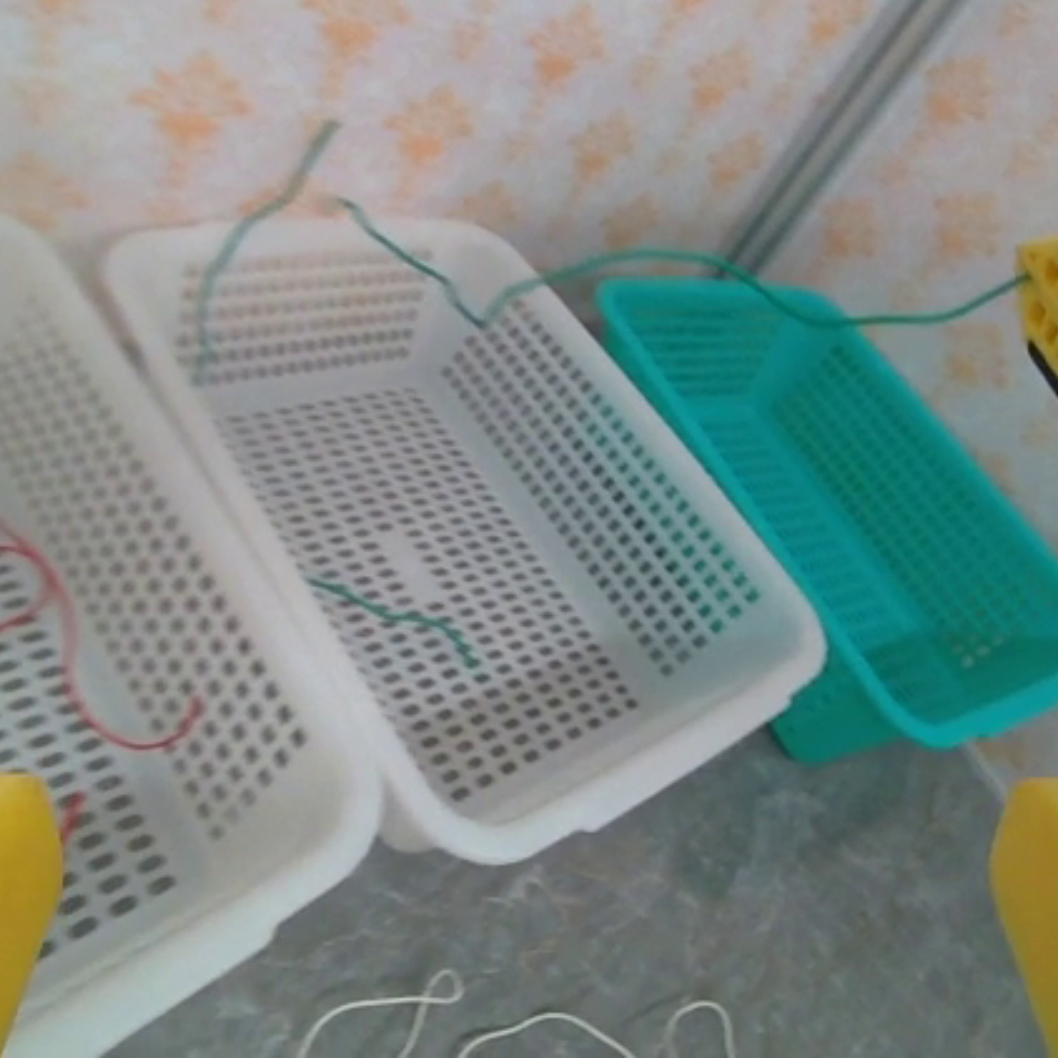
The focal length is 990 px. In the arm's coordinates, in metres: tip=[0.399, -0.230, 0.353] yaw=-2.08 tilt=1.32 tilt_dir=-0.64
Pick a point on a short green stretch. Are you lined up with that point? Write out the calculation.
Short green stretch: at (384, 612)
Spot straight below the gripper: below the image
Error right in the image: about 0.075 m
Error up in the image: about 0.282 m
Image right, in the arm's axes = (cos(yaw), sin(yaw)) = (cos(-2.08), sin(-2.08)) = (-0.487, -0.873)
Image up, in the arm's axes = (-sin(yaw), cos(yaw)) = (0.873, -0.487)
Move = error right * image right + error up * image up = 0.075 * (-0.487, -0.873) + 0.282 * (0.873, -0.487) = (0.210, -0.203) m
New position = tip + move = (0.399, -0.230) + (0.210, -0.203) = (0.609, -0.433) m
Length of the move = sqrt(0.210^2 + (-0.203)^2) = 0.292 m
Lined up (within 0.02 m)? 0.292 >= 0.02, so no
